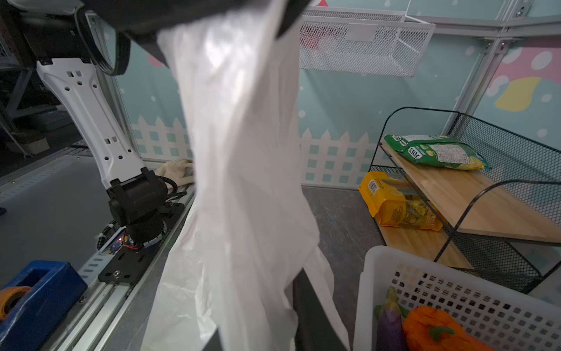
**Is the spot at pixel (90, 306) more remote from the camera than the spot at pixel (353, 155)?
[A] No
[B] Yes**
A

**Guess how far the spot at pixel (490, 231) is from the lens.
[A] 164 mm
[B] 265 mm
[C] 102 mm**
B

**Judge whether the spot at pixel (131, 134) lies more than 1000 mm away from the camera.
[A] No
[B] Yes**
A

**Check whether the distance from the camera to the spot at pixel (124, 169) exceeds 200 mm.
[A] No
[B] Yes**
B

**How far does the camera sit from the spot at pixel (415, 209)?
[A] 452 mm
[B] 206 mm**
A

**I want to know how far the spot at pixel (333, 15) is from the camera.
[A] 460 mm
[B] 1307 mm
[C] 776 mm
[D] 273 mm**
A

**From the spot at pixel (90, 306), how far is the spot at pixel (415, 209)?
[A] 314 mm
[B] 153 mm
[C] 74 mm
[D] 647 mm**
D

